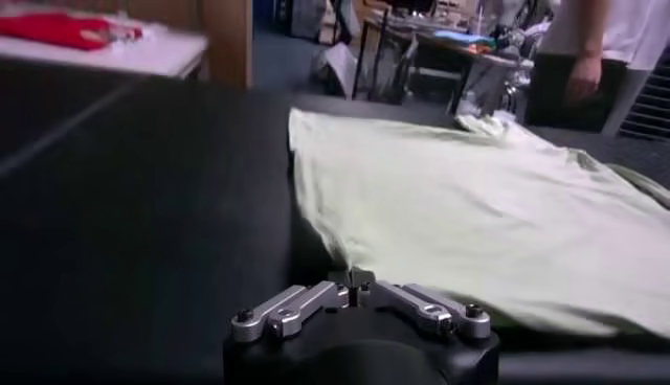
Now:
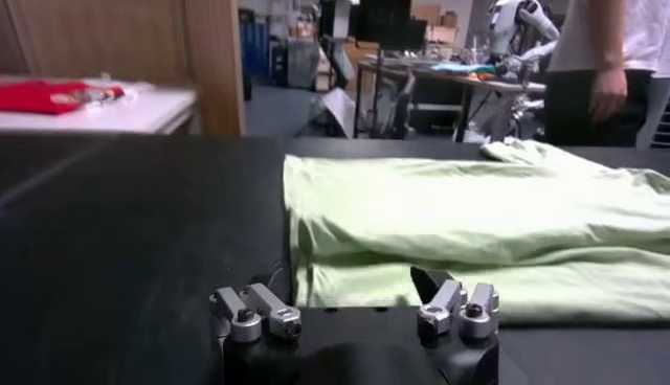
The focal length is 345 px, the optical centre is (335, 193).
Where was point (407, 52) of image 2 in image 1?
[415, 13]
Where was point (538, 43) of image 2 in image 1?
[545, 18]
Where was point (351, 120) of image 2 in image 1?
[351, 78]
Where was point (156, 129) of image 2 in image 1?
[175, 72]
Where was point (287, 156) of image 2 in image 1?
[293, 109]
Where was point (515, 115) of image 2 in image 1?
[509, 90]
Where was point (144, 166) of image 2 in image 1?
[175, 106]
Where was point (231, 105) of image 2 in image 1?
[240, 54]
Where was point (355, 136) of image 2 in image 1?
[353, 95]
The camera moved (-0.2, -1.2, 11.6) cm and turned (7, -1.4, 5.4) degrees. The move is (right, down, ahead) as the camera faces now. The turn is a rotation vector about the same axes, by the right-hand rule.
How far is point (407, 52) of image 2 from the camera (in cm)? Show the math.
In image 1: (415, 13)
Lens distortion: small
With the camera's turn undone = (415, 13) rotated by (-7, 1.4, -5.4) degrees = (405, 56)
Shift in y = 56 - 52 = 4 px, too small to triangulate
Depth by eye ≈ 385.7 cm
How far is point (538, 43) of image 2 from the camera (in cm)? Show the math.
In image 1: (545, 18)
Lens distortion: small
With the camera's turn undone = (545, 18) rotated by (-7, 1.4, -5.4) degrees = (530, 48)
Shift in x = 530 - 538 = -8 px, too small to triangulate
Depth by eye ≈ 251.7 cm
